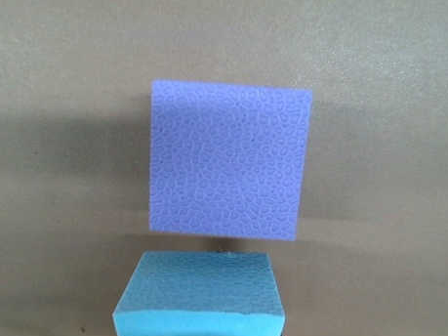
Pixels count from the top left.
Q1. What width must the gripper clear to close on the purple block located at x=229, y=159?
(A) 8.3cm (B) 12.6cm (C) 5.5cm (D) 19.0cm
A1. C

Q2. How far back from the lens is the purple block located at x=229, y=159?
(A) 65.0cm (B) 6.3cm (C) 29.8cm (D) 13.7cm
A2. D

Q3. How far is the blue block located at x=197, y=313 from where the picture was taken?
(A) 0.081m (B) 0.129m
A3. B

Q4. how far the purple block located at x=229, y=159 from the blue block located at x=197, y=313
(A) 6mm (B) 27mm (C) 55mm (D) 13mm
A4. C

